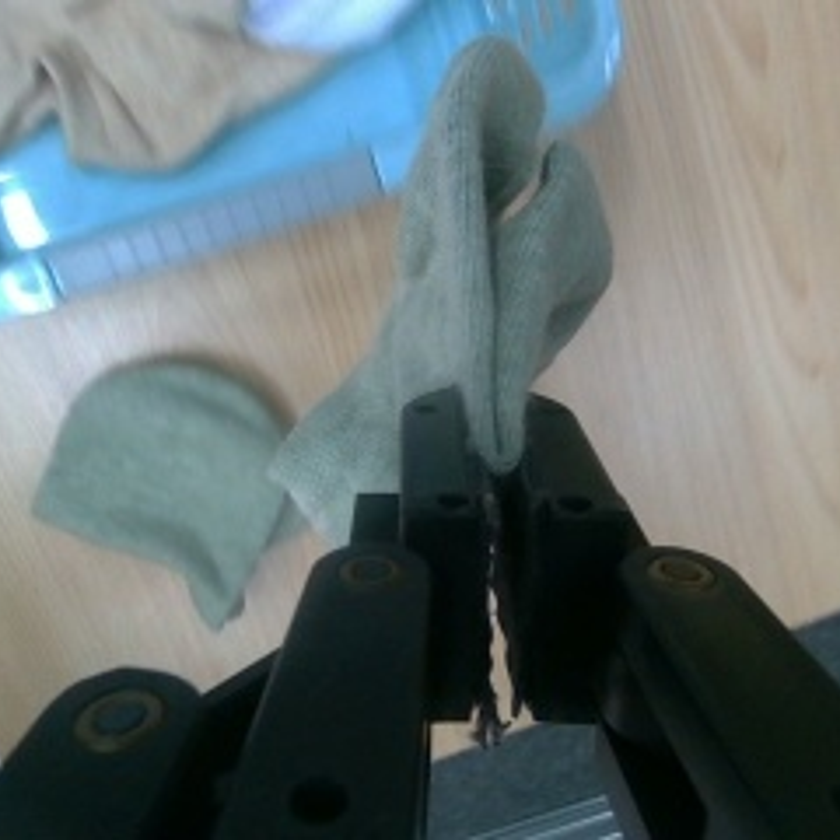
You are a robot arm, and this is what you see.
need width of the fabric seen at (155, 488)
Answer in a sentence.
The physical width of the fabric seen at (155, 488) comes out to 8.0 centimeters.
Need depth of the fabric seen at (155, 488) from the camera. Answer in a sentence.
In camera coordinates, the fabric seen at (155, 488) has a depth of 26.1 centimeters.
